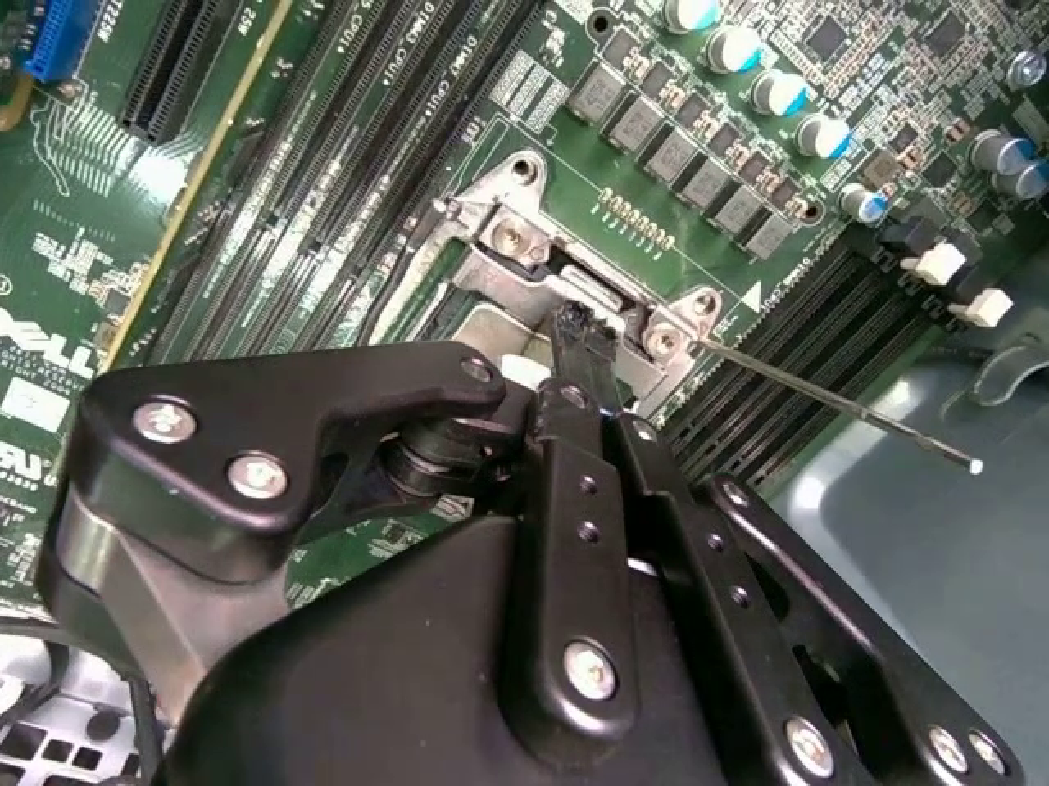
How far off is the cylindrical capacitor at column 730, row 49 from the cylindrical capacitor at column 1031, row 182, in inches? 3 inches
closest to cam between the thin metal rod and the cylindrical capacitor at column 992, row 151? The thin metal rod
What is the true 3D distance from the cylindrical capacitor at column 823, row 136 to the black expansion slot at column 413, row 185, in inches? 3 inches
